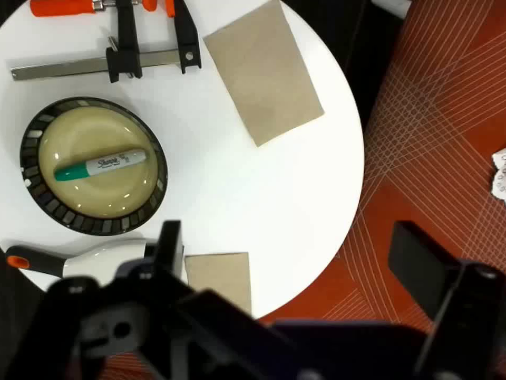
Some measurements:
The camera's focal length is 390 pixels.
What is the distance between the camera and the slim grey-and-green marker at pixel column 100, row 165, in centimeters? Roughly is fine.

55 centimeters.

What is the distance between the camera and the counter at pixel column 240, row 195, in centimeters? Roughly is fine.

61 centimeters.

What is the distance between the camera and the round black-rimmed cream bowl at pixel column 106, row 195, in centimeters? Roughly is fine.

59 centimeters.

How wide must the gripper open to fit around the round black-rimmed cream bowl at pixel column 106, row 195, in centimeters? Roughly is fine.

20 centimeters.

